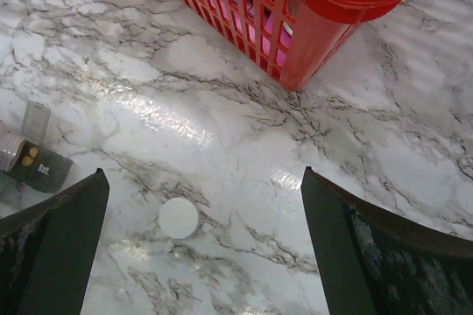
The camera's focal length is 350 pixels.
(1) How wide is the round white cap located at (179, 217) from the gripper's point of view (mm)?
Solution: Maybe 39 mm.
